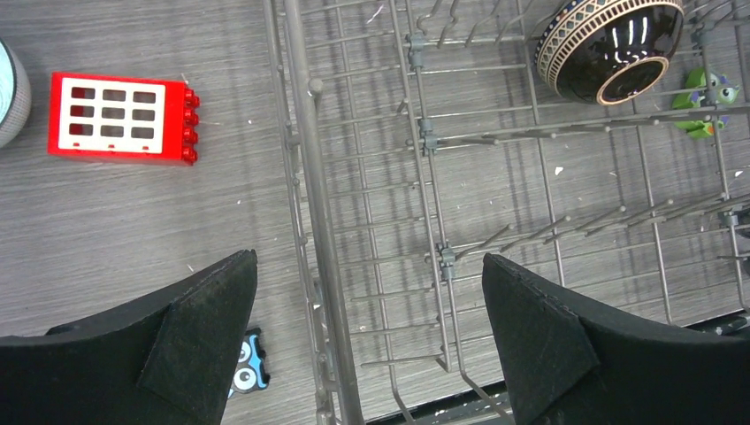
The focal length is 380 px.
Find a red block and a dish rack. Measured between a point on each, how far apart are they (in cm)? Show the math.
Red block: at (123, 119), depth ≈ 29.4 cm
Dish rack: at (448, 166), depth ≈ 37.2 cm
Difference in the image plane ≈ 26.9 cm
Depth difference = 37.2 − 29.4 = 7.8 cm
Total distance = √(difference in the image plane² + depth difference²) = √(26.9² + 7.8²) = 28.0 cm
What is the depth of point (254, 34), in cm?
34.7
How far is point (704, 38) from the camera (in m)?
0.428
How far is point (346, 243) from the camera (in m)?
0.352
